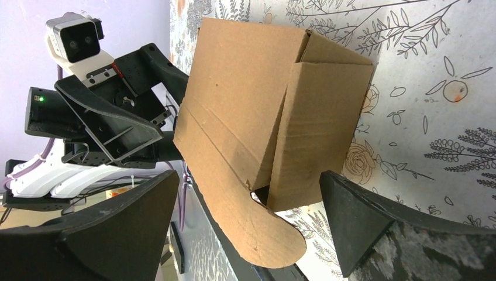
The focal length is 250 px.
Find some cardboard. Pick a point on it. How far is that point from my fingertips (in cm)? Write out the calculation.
Where the fingertips would meet: pixel (249, 174), depth ≈ 14.9 cm
Cardboard: pixel (278, 84), depth ≈ 13.2 cm
Ahead = object depth - fingertip depth = 13.2 - 14.9 = -1.7 cm
Right of the fingertips ≈ 1.5 cm
Down from the fingertips ≈ -4.9 cm
Total distance = √(ahead² + right² + down²) = √((-1.7)² + 1.5² + (-4.9)²) = 5.4 cm
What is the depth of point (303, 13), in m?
0.192
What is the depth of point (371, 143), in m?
0.147
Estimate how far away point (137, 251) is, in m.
0.097
